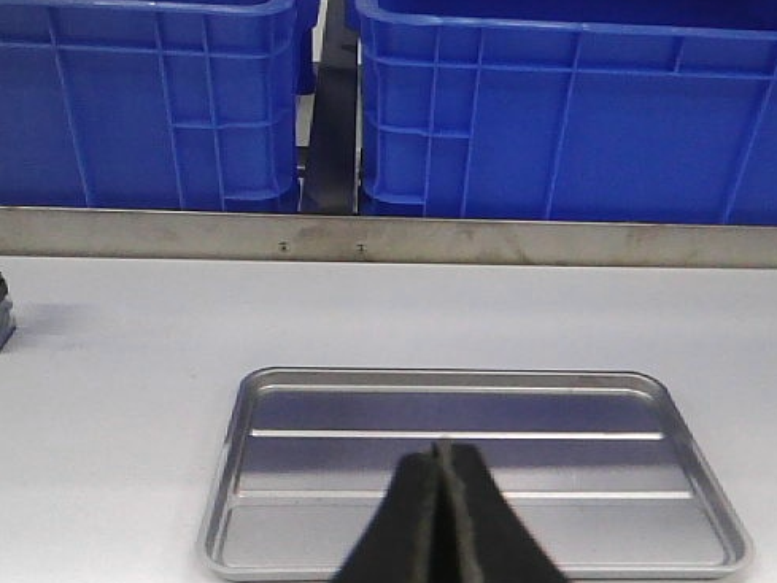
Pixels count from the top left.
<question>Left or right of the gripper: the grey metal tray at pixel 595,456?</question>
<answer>Easy: right.</answer>
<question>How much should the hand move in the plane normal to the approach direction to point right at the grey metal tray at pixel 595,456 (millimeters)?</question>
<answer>It's 81mm right and 144mm down.</answer>
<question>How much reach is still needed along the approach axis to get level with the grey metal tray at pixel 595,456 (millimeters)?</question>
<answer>Around 245mm to go.</answer>
